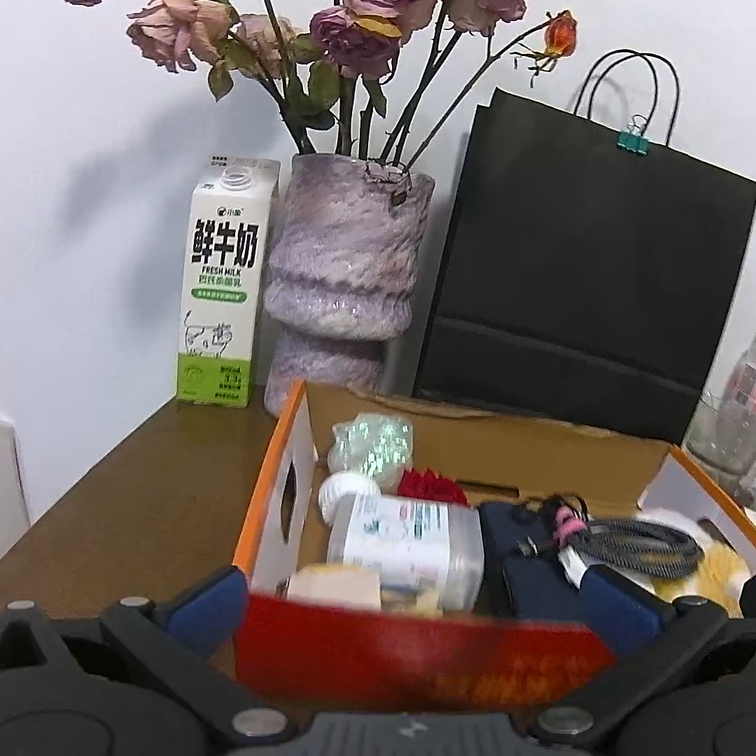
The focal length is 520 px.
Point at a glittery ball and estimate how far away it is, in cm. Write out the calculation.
Pixel: (374, 444)
Opposite edges: (331, 443), (411, 457)
Size in pixels = √((411 - 331)² + (457 - 443)²) = 81 px
Real size ≈ 5.6 cm
Distance = focal length · real size / size in pixels = 520 · 5.6 / 81 = 36.0 cm
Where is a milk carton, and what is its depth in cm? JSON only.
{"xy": [224, 287], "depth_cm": 43.0}
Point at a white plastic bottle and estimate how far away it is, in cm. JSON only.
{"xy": [406, 540], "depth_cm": 27.6}
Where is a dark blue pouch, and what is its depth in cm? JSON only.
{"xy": [530, 581], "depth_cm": 26.9}
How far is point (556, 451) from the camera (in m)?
0.424
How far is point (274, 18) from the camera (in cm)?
29.9
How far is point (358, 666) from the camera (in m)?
0.203
